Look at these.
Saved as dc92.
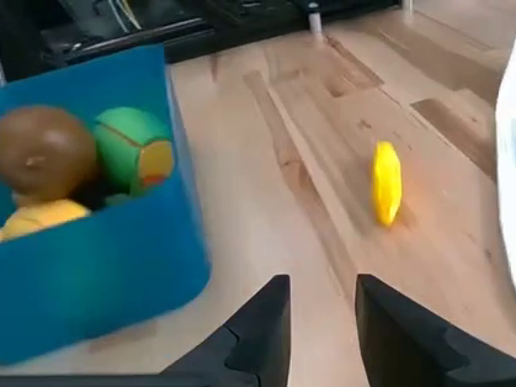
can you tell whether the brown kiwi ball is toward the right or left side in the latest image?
Left.
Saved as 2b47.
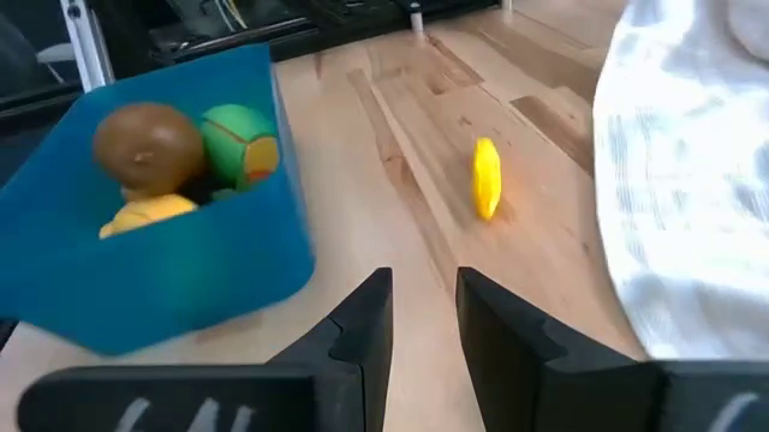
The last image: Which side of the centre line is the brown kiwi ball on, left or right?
Left.
